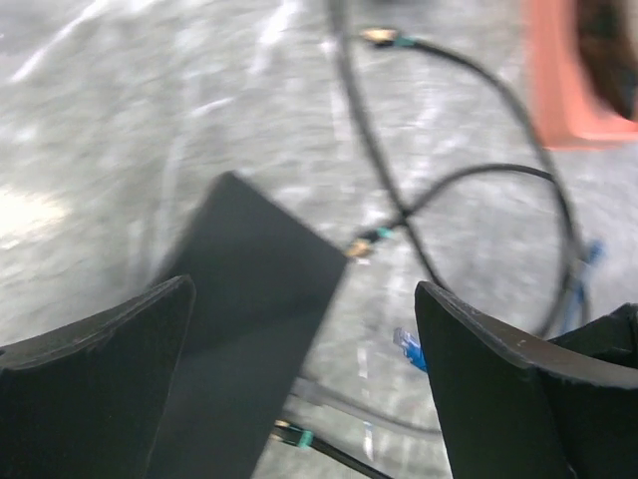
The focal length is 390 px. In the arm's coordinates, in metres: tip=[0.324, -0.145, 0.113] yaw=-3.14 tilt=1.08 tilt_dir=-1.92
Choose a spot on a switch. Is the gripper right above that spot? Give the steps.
Switch: pixel (249, 329)
Where the gripper would land: (230, 284)
Offset right in the image ~ 0.012 m
Offset up in the image ~ -0.025 m
Image right, in the arm's axes = (cos(yaw), sin(yaw)) = (cos(-3.14), sin(-3.14)) = (-1.000, -0.002)
Image up, in the arm's axes = (-sin(yaw), cos(yaw)) = (0.002, -1.000)
Move = offset right * image right + offset up * image up = 0.012 * (-1.000, -0.002) + (-0.025) * (0.002, -1.000) = (-0.012, 0.025) m
Goal = tip + move = (0.324, -0.145) + (-0.012, 0.025) = (0.312, -0.120) m
Length of the move = sqrt((-0.012)**2 + 0.025**2) = 0.028 m
Lined up (within 0.02 m)? 0.028 >= 0.02, so no
